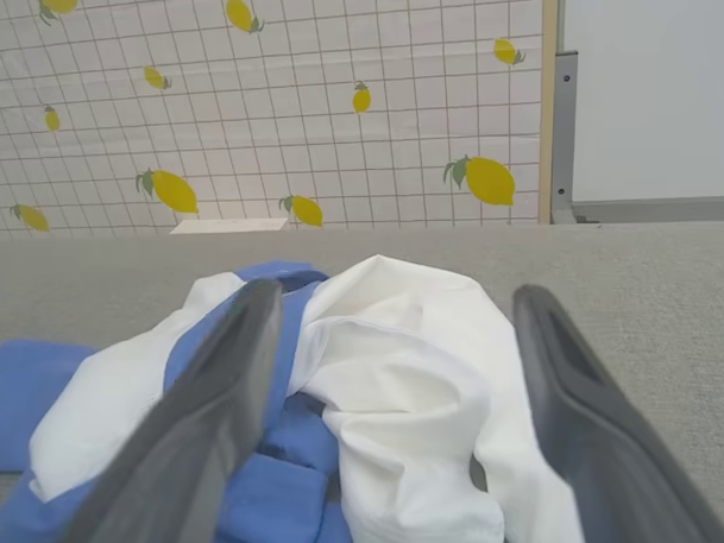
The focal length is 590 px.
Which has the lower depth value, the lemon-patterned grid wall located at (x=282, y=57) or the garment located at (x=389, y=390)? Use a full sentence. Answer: Between the lemon-patterned grid wall located at (x=282, y=57) and the garment located at (x=389, y=390), the lens is nearest to the garment.
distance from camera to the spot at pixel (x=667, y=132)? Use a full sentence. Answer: The photo places the spot at pixel (x=667, y=132) at a depth of 102.8 cm.
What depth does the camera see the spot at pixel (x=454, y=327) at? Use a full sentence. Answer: The spot at pixel (x=454, y=327) sits 28.5 cm from the camera.
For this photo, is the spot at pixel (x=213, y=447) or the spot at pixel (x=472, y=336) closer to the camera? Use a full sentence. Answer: Of the two, the spot at pixel (x=213, y=447) and the spot at pixel (x=472, y=336), the one nearest the camera is the spot at pixel (x=213, y=447).
